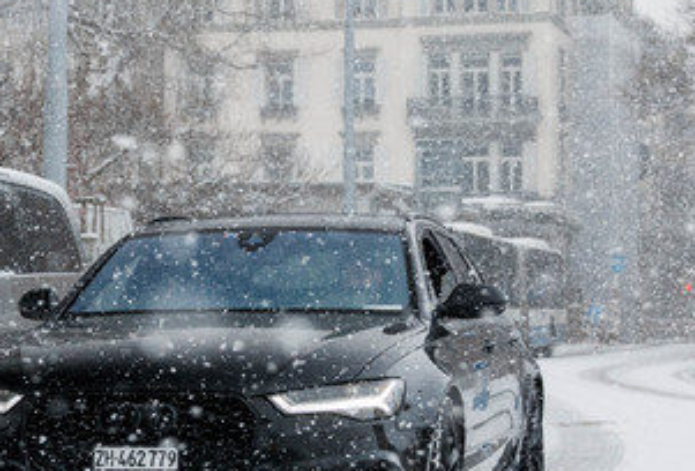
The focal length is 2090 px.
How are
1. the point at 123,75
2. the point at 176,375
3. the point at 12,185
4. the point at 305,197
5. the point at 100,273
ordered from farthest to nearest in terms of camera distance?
1. the point at 305,197
2. the point at 123,75
3. the point at 12,185
4. the point at 100,273
5. the point at 176,375

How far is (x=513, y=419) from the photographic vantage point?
33.3 ft

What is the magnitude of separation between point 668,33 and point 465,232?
16.5m

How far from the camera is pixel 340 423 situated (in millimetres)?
7602

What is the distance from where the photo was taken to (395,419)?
769cm

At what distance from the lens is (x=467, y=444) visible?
340 inches

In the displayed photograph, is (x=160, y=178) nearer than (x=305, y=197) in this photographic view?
Yes

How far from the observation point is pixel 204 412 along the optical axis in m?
7.54

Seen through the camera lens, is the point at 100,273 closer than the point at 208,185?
Yes

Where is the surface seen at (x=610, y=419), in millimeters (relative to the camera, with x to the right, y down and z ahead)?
(2650, 1854, 21319)

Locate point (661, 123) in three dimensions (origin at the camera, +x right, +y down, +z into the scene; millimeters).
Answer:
(9125, -3262, 61676)

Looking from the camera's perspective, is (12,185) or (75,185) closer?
(12,185)

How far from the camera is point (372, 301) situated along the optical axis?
8819 mm

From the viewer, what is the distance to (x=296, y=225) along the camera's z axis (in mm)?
9446

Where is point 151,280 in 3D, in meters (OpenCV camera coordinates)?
(-0.86, 0.20, 9.12)

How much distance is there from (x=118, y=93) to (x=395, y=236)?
92.6ft

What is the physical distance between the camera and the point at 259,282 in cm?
898

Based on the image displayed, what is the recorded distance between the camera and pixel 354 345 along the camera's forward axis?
798 cm

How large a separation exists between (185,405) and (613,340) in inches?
2918

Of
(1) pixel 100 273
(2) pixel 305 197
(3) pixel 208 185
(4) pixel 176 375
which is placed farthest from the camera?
(2) pixel 305 197

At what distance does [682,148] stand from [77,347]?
5760 centimetres

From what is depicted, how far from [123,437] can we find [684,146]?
56666 mm

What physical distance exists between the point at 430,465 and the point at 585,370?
3237cm
